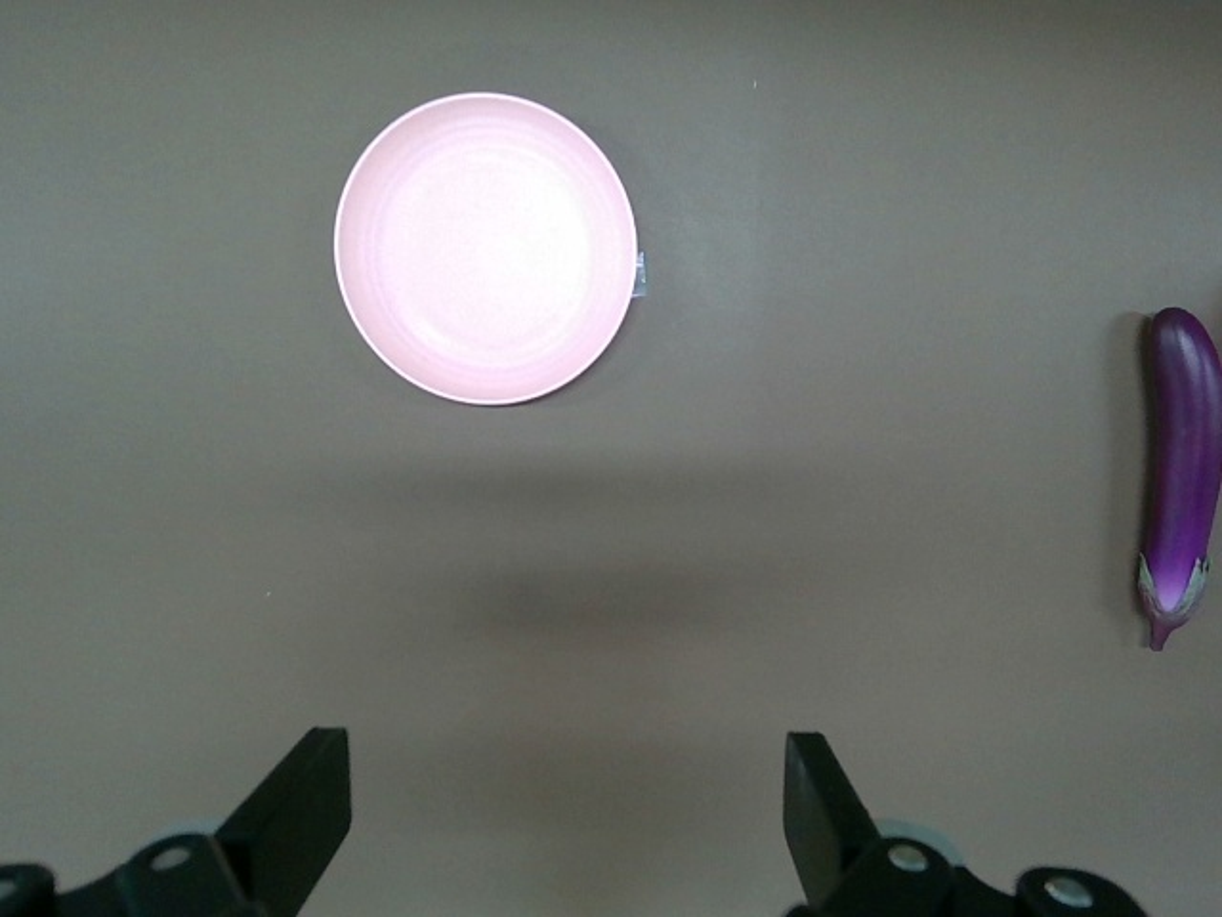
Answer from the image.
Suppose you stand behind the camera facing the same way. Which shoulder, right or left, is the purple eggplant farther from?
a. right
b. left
b
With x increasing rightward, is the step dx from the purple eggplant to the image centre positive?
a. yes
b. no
b
